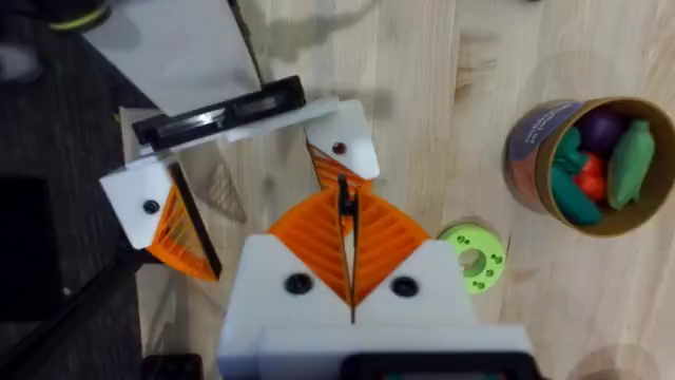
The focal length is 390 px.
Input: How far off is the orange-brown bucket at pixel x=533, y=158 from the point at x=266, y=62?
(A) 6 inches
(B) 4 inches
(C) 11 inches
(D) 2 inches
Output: (C) 11 inches
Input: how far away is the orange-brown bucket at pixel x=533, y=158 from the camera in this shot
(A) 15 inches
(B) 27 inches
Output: (A) 15 inches
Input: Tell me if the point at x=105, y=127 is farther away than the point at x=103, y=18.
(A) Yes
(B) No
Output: (A) Yes
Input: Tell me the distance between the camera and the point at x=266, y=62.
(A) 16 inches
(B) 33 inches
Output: (A) 16 inches
